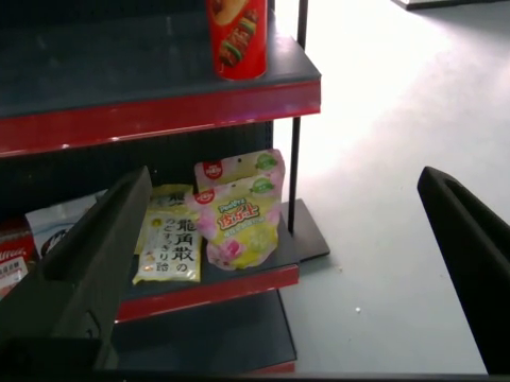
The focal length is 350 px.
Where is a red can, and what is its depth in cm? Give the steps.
Position in the image: (236, 37)
Edge pixels: (210, 39), (266, 39)
Span in pixels = 266 - 210 = 56 px
Actual span ≈ 6.3 cm
Distance = focal length × actual span / span in pixels = 350 × 6.3 / 56 = 39.4 cm
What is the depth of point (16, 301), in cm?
7.4
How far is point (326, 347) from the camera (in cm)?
111.6
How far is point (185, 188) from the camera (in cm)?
85.5
